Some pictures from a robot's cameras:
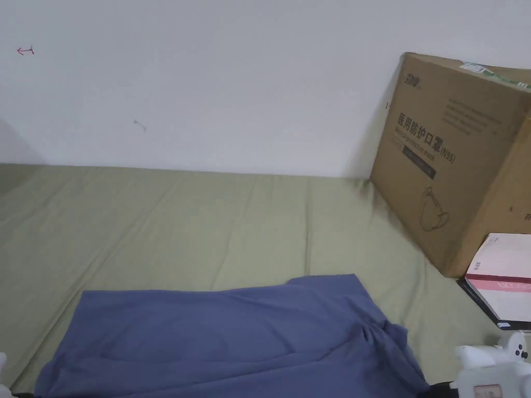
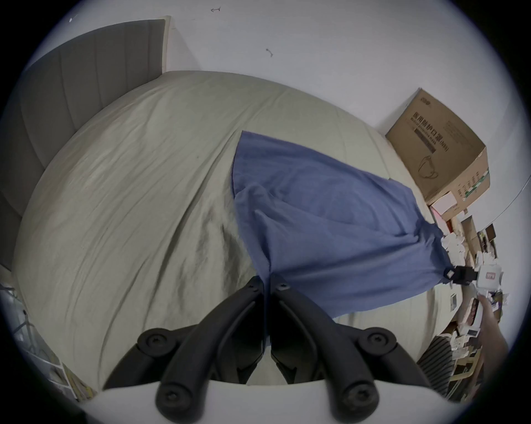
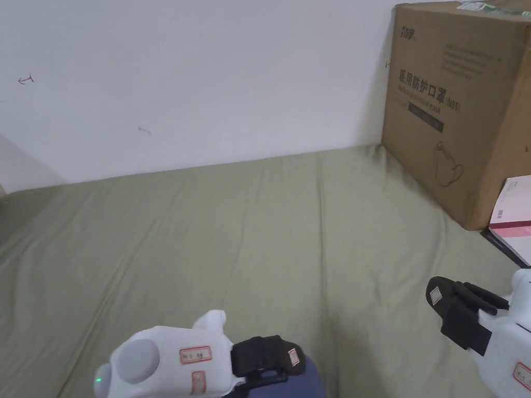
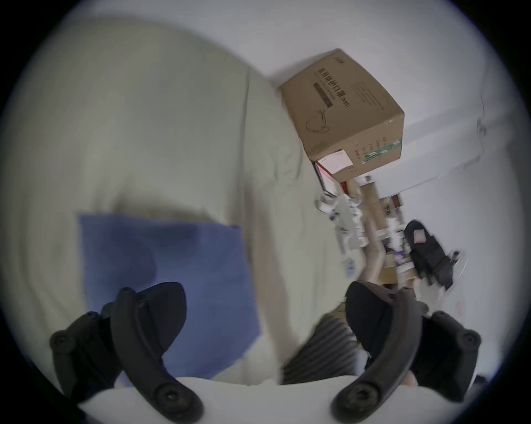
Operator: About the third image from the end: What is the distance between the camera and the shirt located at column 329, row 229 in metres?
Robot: 0.23 m
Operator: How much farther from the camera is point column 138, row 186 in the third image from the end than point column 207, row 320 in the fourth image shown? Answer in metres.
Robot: 0.03 m
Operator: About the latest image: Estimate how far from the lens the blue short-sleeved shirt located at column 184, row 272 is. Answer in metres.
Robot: 0.15 m
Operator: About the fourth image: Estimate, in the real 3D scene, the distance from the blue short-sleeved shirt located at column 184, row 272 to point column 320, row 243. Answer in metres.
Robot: 0.41 m
